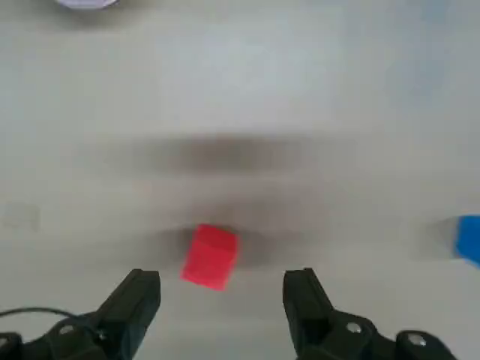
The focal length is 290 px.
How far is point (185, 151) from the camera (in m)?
0.229
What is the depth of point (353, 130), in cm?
22.8
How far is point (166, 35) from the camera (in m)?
0.207
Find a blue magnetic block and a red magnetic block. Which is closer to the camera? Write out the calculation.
Blue magnetic block: pixel (467, 245), depth ~ 24.4 cm
Red magnetic block: pixel (212, 254), depth ~ 21.3 cm
Compare the depths: 21.3 < 24.4
Closer to the camera: red magnetic block
